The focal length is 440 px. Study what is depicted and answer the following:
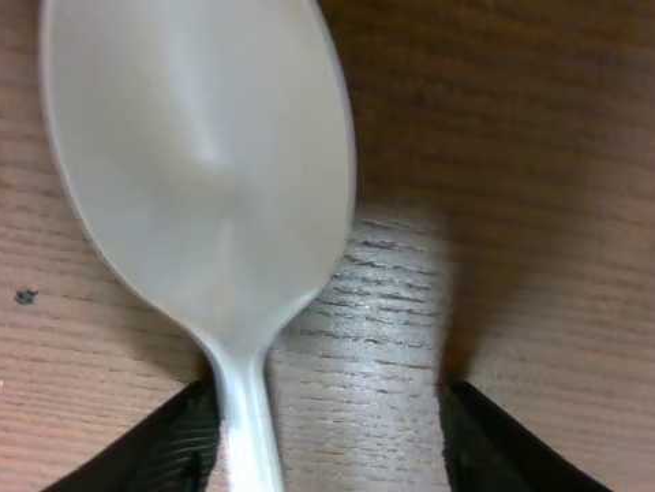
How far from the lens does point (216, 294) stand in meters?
0.076

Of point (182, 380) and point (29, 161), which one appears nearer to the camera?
point (29, 161)

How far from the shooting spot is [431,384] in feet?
0.311

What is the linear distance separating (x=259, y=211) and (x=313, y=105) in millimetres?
18

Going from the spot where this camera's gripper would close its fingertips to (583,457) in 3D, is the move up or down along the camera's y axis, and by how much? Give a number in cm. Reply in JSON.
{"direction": "down", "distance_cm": 1.9}

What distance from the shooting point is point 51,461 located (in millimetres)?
108

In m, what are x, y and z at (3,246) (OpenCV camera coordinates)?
(-0.056, 0.000, 0.076)

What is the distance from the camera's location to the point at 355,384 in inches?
3.72

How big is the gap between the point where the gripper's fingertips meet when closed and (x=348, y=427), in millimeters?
12

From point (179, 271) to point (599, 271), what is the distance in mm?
74

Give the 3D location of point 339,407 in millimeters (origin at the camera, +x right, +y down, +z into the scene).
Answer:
(3, 36, 98)

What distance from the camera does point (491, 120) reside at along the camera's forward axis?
6.6cm

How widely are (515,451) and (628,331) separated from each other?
4.3cm

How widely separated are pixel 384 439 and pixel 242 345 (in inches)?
1.75

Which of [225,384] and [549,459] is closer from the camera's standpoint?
[549,459]

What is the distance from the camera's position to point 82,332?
8.6cm

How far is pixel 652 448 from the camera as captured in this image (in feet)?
0.355

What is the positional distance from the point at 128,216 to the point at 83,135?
0.043ft

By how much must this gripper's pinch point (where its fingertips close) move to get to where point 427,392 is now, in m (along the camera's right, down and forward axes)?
(0.023, -0.002, 0.001)

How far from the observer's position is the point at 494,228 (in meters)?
0.075

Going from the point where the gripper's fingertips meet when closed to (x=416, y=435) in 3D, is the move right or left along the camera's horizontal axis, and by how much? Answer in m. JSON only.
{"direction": "right", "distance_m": 0.022}

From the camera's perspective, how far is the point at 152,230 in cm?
6.9

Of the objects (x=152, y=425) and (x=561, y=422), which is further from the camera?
(x=561, y=422)

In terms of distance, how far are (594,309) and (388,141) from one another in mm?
53

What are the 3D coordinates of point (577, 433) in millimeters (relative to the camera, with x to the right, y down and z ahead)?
(60, 45, 105)
